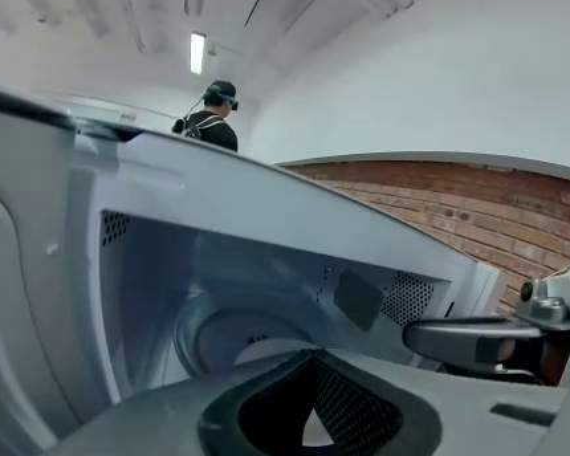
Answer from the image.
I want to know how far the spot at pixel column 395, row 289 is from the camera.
23.5 centimeters
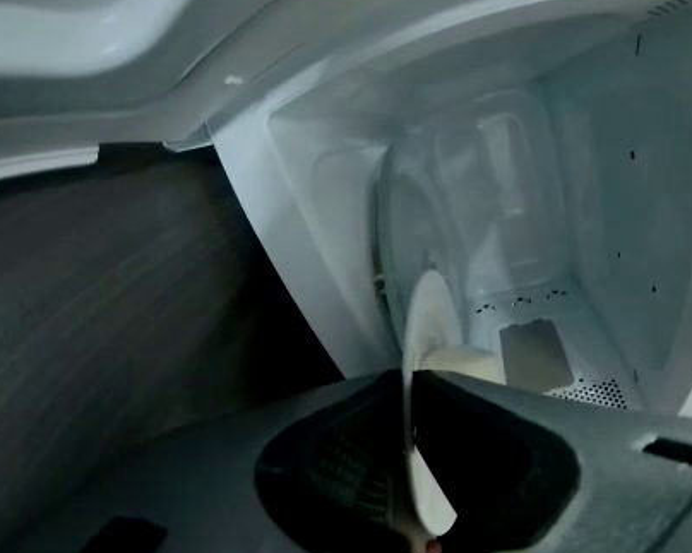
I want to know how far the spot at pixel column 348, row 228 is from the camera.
13.3 centimeters
